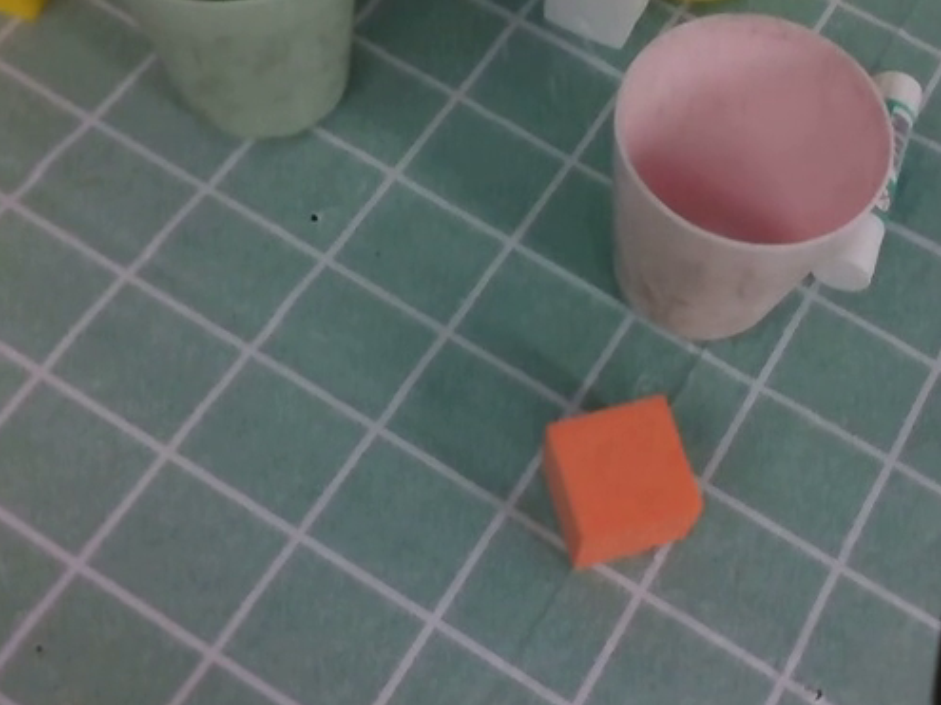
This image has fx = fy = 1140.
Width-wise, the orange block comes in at 4 cm.
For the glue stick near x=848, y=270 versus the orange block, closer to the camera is the orange block.
